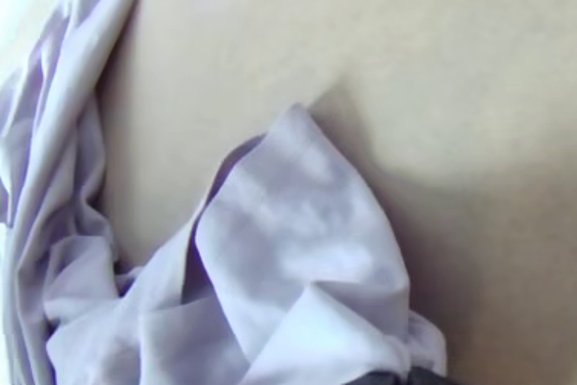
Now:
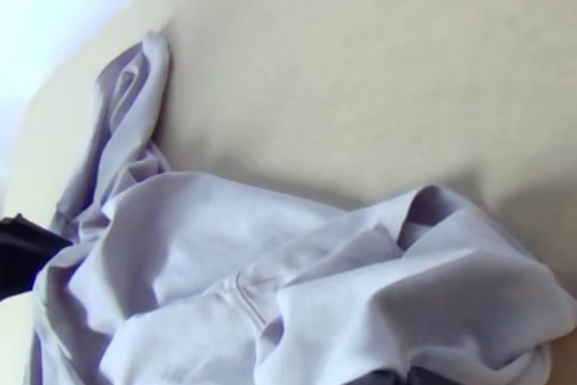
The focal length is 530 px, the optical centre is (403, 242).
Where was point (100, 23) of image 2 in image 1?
[22, 10]
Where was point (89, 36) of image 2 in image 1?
[15, 25]
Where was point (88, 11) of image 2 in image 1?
[7, 0]
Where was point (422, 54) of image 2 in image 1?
out of view
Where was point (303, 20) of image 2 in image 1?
out of view
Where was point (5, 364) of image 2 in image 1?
out of view
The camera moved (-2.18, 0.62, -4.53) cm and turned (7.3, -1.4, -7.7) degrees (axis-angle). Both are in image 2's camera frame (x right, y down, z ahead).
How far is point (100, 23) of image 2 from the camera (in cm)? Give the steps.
Same point in image 1: (22, 10)
Lens distortion: too large to triangulate
Estimated depth ≈ 59.5 cm
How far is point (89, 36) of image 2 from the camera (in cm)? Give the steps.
Same point in image 1: (15, 25)
Lens distortion: too large to triangulate
Estimated depth ≈ 61.4 cm
